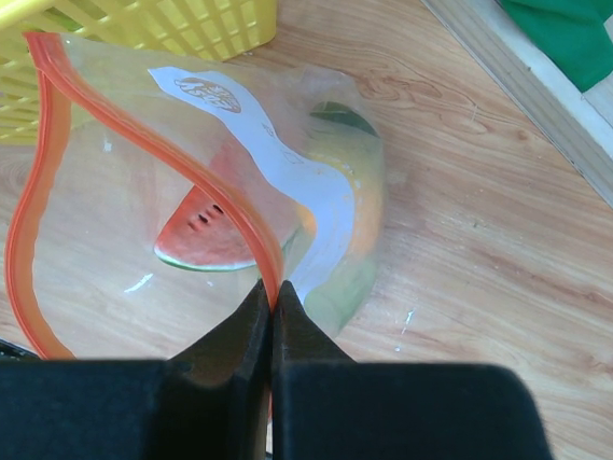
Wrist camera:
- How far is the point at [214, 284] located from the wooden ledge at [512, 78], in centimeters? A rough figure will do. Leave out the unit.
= 32
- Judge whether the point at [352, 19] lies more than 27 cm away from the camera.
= Yes.
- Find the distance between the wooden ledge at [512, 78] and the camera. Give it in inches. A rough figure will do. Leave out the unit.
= 14
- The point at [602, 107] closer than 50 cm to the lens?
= Yes.
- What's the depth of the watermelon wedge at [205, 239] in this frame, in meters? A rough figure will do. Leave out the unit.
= 0.27
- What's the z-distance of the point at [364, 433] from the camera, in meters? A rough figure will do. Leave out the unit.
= 0.03
